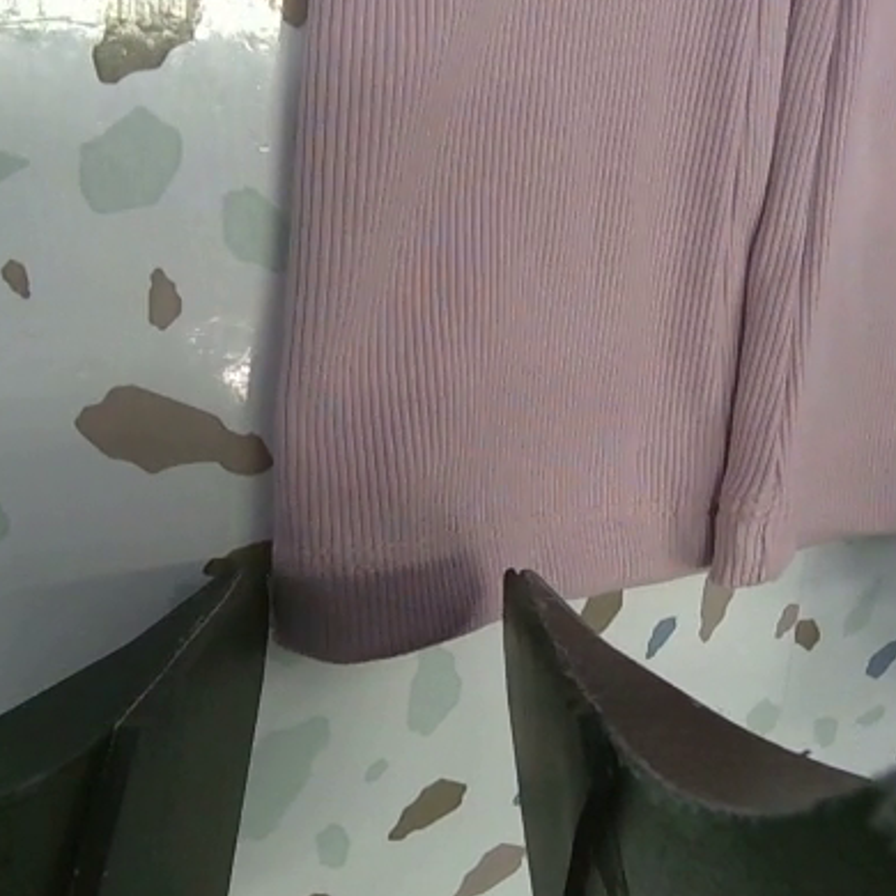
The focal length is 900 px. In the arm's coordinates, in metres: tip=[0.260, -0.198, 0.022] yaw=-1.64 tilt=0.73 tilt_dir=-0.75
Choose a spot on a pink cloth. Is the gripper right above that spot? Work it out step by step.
Pink cloth: pixel (658, 171)
Where the gripper would land: (370, 575)
Gap right in the image: about 0.065 m
Gap up in the image: about 0.066 m
Image right, in the arm's axes = (cos(yaw), sin(yaw)) = (cos(-1.64), sin(-1.64)) = (-0.069, -0.998)
Image up, in the arm's axes = (-sin(yaw), cos(yaw)) = (0.998, -0.069)
Move = gap right * image right + gap up * image up = 0.065 * (-0.069, -0.998) + 0.066 * (0.998, -0.069) = (0.061, -0.069) m
Goal = tip + move = (0.260, -0.198) + (0.061, -0.069) = (0.321, -0.267) m
Distance to move = sqrt(0.061^2 + (-0.069)^2) = 0.092 m
Lined up (within 0.02 m)? 0.092 >= 0.02, so no
